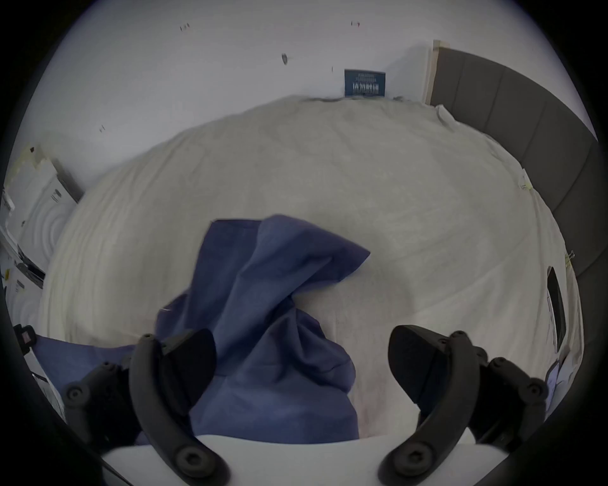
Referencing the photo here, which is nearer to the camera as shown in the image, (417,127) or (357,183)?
(357,183)

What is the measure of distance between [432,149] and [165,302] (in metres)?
0.426

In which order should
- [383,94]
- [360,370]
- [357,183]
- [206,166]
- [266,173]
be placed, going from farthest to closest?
[383,94]
[206,166]
[266,173]
[357,183]
[360,370]

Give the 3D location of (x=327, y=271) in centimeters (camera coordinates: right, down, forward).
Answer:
(2.0, 2.4, 15.4)

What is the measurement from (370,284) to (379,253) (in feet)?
0.096

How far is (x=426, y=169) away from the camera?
198 millimetres

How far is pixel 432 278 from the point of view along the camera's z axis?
0.124 meters

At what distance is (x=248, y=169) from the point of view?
0.239 metres

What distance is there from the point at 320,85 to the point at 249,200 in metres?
0.635

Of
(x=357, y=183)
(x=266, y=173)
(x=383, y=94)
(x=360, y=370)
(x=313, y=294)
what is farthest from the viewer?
(x=383, y=94)

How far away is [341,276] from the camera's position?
138 millimetres

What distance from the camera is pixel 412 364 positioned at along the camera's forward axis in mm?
77

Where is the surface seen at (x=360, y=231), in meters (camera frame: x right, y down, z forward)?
(0.051, -0.011, 0.157)

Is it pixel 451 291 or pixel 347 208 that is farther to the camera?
pixel 347 208

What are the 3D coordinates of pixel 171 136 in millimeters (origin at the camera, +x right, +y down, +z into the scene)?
(-585, -469, 555)

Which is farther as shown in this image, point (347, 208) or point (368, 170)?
point (368, 170)

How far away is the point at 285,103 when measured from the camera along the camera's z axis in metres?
0.488

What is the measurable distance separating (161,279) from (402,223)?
25.5 cm

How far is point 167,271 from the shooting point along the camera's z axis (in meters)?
0.157

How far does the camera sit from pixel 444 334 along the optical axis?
99 millimetres

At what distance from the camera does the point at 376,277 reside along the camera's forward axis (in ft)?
0.437

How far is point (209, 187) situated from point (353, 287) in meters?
0.230

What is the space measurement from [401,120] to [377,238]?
0.357m
